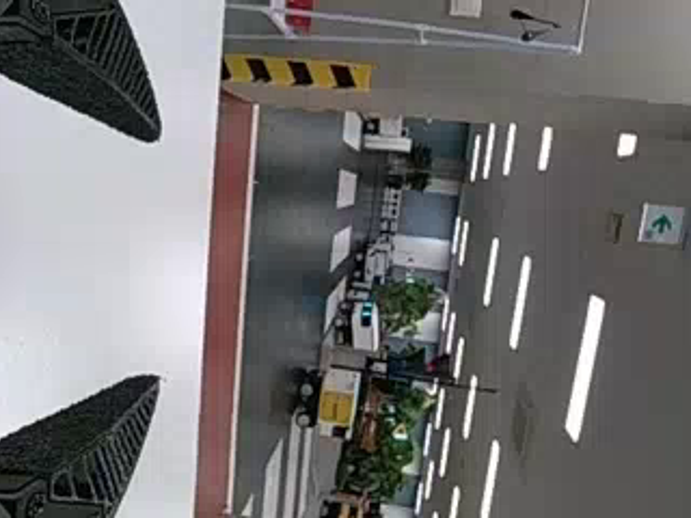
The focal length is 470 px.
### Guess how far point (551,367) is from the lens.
490.6 cm

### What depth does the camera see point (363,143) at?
879.1 cm

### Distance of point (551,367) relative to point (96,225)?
525.8 cm

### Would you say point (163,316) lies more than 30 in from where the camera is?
No

